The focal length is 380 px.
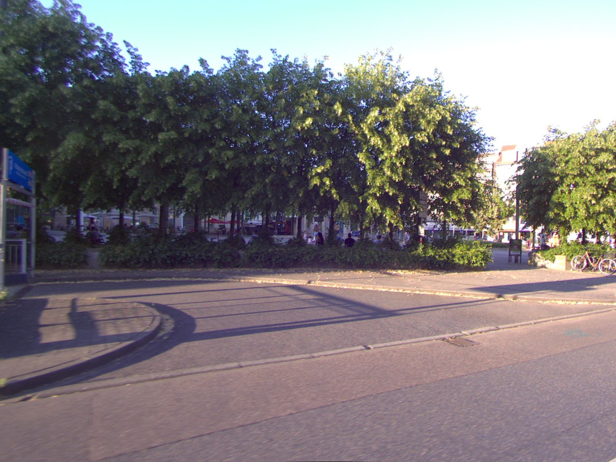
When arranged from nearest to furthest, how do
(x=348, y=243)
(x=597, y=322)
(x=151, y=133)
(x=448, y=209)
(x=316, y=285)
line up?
(x=597, y=322) < (x=316, y=285) < (x=151, y=133) < (x=448, y=209) < (x=348, y=243)

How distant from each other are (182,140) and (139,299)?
660cm

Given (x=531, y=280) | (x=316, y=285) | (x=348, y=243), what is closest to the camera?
(x=316, y=285)

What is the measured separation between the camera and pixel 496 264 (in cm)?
1647

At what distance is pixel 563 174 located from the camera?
17.0m

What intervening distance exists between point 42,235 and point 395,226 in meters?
12.9

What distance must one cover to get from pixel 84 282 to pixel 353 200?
28.5 feet

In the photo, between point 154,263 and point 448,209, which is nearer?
point 154,263

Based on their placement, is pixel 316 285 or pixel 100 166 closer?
pixel 316 285

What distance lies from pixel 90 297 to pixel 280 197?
7.37 meters

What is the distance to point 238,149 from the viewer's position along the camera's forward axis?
43.2 feet

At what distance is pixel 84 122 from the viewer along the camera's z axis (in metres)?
12.1

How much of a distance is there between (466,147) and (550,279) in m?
5.76

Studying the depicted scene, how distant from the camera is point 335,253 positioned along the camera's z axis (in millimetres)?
14449

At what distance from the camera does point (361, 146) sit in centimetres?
1332

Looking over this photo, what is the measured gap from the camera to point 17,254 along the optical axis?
41.2 feet

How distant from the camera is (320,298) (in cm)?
852

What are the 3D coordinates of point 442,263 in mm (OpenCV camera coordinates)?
(5633, 1311, 15540)

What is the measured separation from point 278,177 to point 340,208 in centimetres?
249

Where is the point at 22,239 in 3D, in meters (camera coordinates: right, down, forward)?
(-9.19, 0.26, 12.86)

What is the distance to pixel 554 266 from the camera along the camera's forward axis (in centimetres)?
1675

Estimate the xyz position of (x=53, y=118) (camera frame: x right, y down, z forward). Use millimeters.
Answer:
(-7848, -3348, 12302)

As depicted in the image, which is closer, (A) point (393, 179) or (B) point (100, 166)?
(B) point (100, 166)
